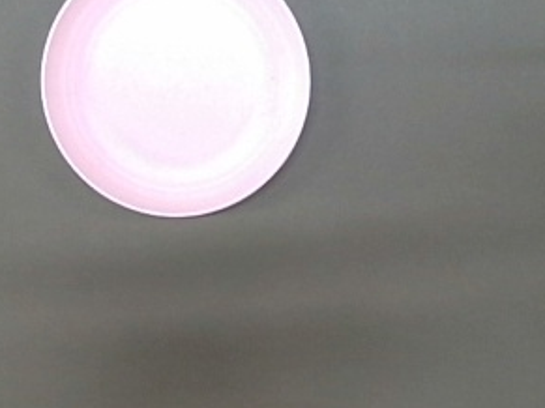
Query: Along the viewing direction, how far away is the spot at (422, 10)? (Unit: inches)
Result: roughly 21.5 inches
Query: Determine the distance from the spot at (512, 367) to the spot at (152, 311). (Unit: inches)
Result: roughly 11.4 inches
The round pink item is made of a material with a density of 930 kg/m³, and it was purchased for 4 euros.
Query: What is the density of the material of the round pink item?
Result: The density of the material is 930 kg/m³.
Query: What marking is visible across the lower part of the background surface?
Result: Faint, darker horizontal bands
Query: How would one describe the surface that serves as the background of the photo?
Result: The surface is largely plain and dark grey.
Query: Please determine how far apart the spot at (0, 163) and the pink plate at (175, 79) are. (Unit: inches)
Result: roughly 6.0 inches
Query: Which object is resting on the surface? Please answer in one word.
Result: Plate
Query: Give the depth of the spot at (0, 163) relative to the camera. (Unit: inches)
Result: roughly 21.6 inches
